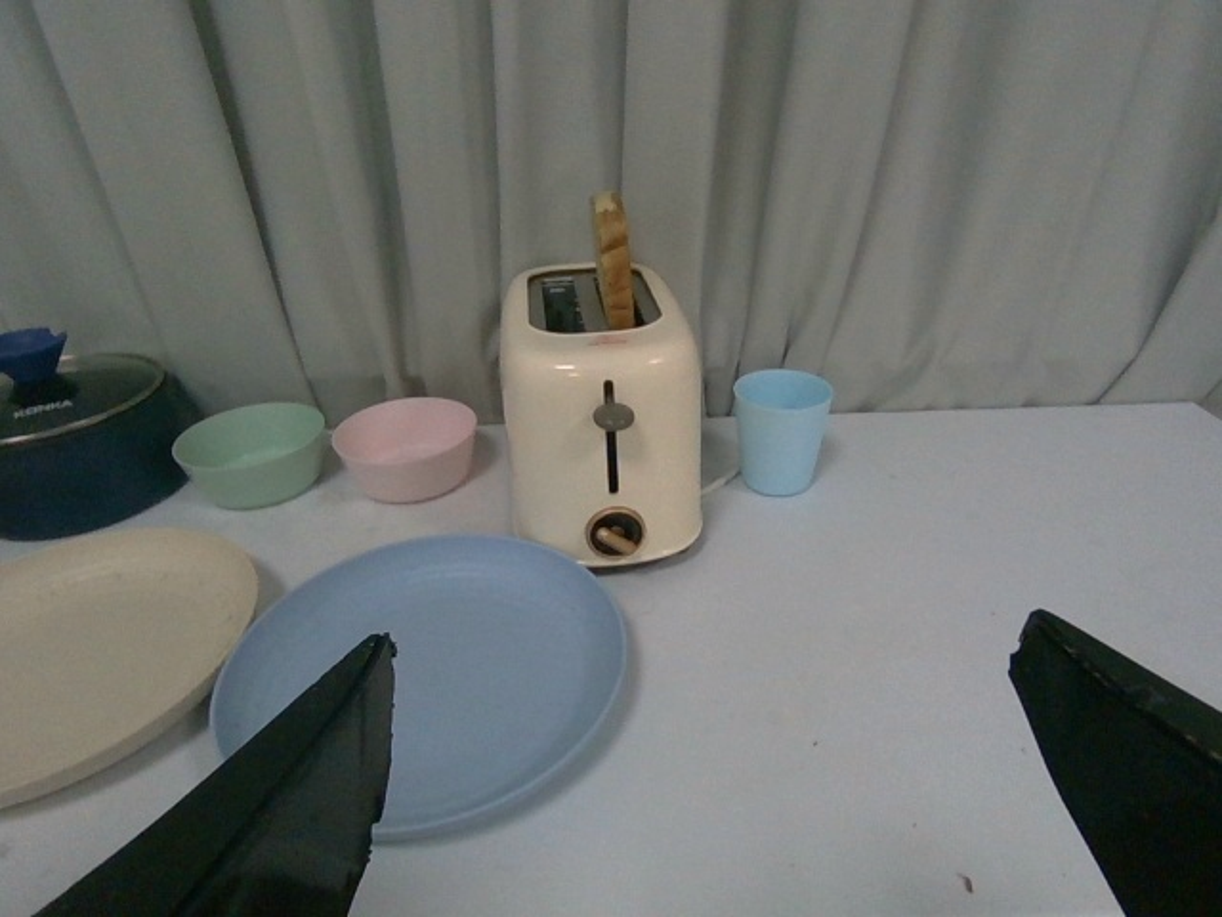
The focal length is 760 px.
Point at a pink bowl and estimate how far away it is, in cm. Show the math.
Pixel: (413, 469)
Opposite edges: (335, 449), (472, 449)
Span in pixels = 472 - 335 = 137 px
Actual span ~ 11.4 cm
Depth = focal length * actual span / span in pixels = 760 * 11.4 / 137 = 63.2 cm
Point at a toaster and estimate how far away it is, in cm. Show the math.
Pixel: (604, 409)
Opposite edges: (505, 420), (701, 409)
Span in pixels = sqrt((701 - 505)**2 + (420 - 409)**2) = 196 px
Actual span ~ 12.7 cm
Depth = focal length * actual span / span in pixels = 760 * 12.7 / 196 = 49.2 cm
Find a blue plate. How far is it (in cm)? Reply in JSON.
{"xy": [510, 639], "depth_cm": 47.6}
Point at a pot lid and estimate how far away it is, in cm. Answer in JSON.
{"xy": [96, 386], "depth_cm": 61.0}
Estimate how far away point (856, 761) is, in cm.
39.8
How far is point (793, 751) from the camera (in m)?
0.403
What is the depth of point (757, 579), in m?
0.528
